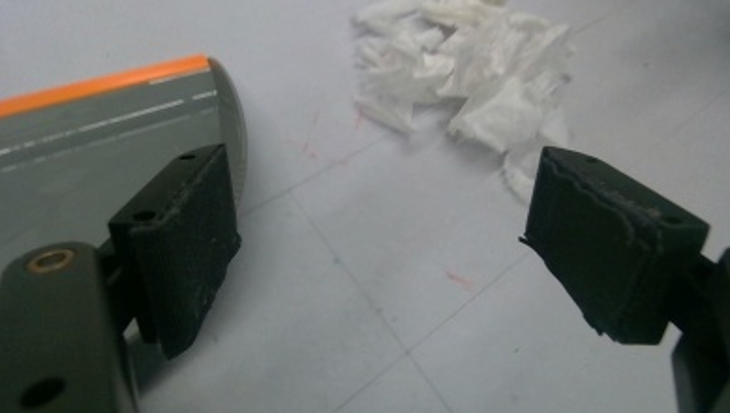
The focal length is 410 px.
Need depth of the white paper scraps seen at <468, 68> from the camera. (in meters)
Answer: 0.220 metres.
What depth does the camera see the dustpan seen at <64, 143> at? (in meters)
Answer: 0.189 metres.
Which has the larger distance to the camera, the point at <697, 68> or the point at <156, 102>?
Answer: The point at <697, 68>.
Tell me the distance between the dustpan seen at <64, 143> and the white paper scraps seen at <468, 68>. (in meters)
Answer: 0.205 metres.
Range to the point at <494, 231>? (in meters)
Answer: 0.201 metres.
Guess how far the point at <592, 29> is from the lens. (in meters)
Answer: 0.288 metres.
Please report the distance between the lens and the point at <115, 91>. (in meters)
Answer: 0.206 metres.
